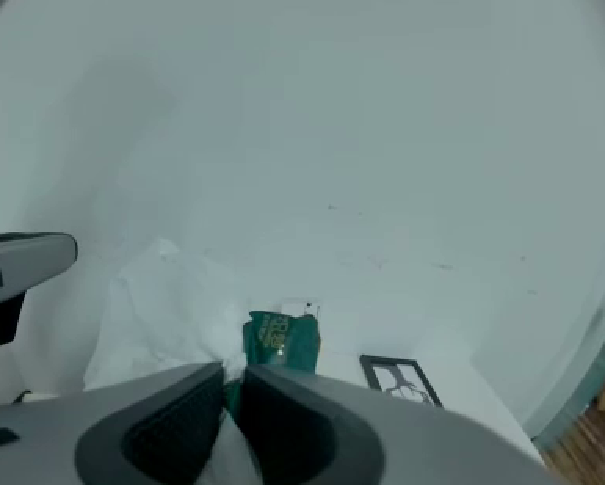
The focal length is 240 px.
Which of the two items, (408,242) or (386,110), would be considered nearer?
(386,110)

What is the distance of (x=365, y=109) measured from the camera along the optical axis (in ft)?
1.285

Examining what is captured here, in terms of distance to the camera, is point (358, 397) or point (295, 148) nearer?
point (358, 397)

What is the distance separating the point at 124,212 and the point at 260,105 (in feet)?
1.075

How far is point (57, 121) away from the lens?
0.955ft

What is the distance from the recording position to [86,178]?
1.112 ft

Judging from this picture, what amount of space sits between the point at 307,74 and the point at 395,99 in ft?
0.526

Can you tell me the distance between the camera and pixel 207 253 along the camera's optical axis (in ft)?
1.374

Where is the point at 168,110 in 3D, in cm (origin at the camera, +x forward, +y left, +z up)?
(33.9, 22.3, 23.9)

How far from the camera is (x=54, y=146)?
11.95 inches

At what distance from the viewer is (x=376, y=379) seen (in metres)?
0.453

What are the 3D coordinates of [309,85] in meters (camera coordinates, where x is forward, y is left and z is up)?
(0.368, -0.024, 0.264)

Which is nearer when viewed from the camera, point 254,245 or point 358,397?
point 358,397

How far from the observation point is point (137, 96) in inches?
12.61

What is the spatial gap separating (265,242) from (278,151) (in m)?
0.163

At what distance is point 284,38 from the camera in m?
0.339

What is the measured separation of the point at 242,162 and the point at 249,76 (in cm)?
15.1

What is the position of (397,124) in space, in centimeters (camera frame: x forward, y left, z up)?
(40.6, -17.6, 20.6)

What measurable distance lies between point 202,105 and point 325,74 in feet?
0.709

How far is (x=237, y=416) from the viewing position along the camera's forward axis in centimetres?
9.5

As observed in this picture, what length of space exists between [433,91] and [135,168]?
57.6cm
